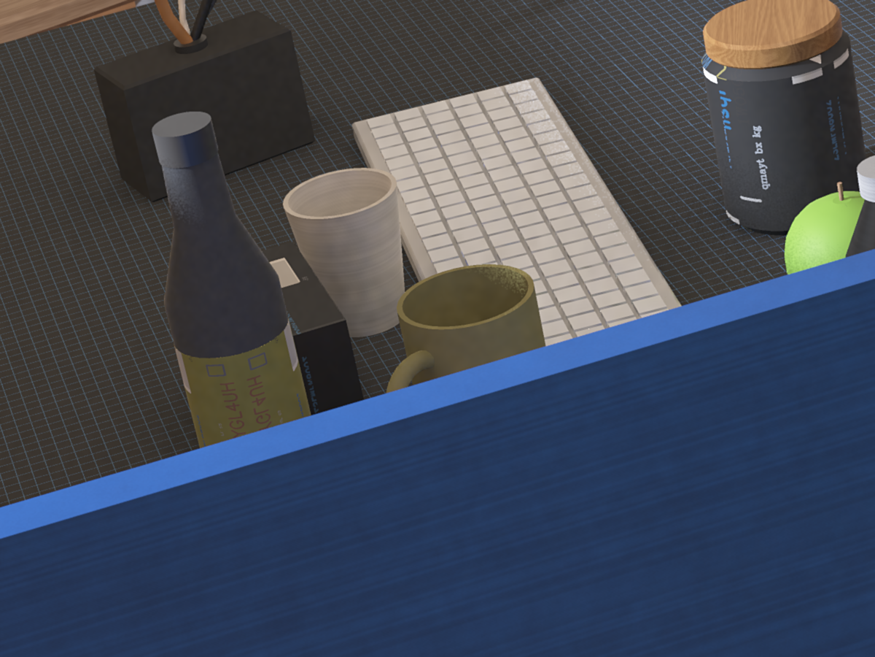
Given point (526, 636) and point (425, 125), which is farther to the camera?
point (425, 125)

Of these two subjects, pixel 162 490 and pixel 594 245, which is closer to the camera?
pixel 162 490

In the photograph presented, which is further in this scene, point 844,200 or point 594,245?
point 594,245

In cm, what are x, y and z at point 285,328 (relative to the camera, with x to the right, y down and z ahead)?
(-7.7, 0.0, 160.0)

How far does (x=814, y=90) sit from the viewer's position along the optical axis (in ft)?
5.93

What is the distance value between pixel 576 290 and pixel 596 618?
2.548 ft

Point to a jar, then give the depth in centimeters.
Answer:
(781, 109), 181.0 centimeters

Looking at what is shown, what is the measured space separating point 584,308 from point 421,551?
78.2 centimetres

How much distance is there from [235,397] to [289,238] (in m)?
0.40

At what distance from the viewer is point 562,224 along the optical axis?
1885mm

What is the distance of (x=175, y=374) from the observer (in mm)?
1840

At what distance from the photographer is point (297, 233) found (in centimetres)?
181.6

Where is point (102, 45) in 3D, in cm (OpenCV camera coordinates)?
(-25.2, -21.3, 236.3)

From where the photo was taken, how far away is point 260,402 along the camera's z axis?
1.60 metres

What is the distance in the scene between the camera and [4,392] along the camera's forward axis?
6.108 feet

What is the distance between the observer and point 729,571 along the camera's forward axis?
1.04 meters

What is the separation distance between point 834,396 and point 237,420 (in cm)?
62.0

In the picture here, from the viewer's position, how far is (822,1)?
184.2cm

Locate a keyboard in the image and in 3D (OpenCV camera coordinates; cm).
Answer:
(515, 205), at (4.8, -7.5, 192.2)
